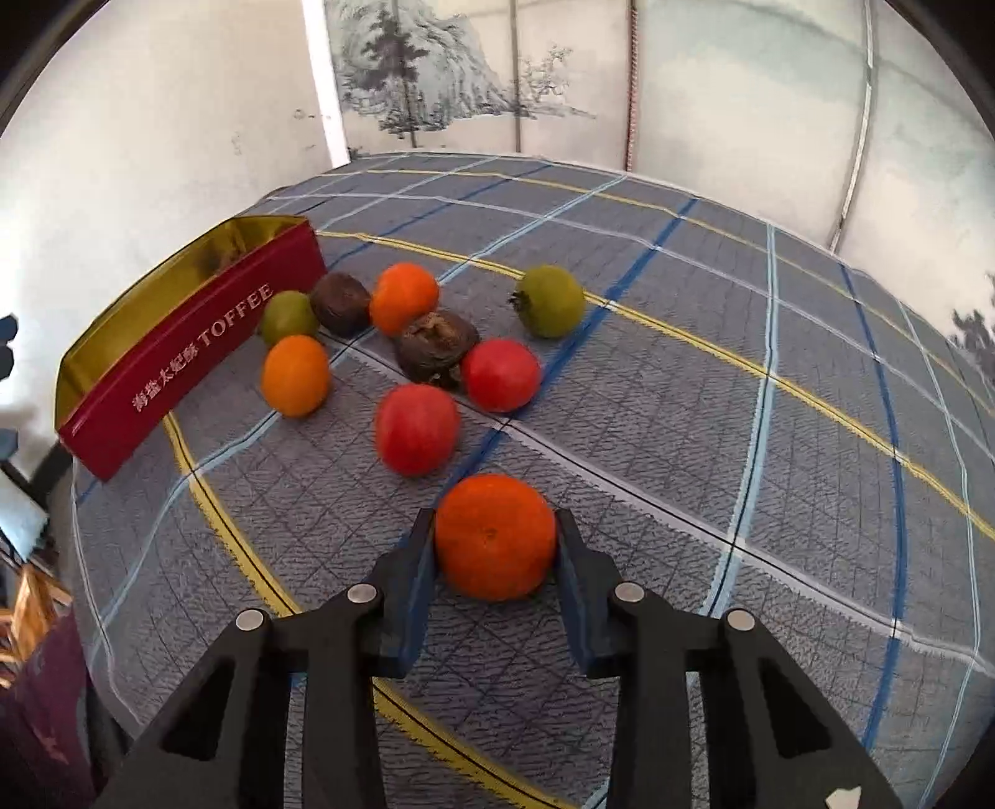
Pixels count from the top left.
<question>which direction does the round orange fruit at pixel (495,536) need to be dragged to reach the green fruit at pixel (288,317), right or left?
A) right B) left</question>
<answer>B) left</answer>
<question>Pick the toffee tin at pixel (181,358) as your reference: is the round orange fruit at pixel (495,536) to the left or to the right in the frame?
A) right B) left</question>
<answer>A) right</answer>
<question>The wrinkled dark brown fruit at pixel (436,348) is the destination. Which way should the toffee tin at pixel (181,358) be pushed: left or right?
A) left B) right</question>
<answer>B) right</answer>
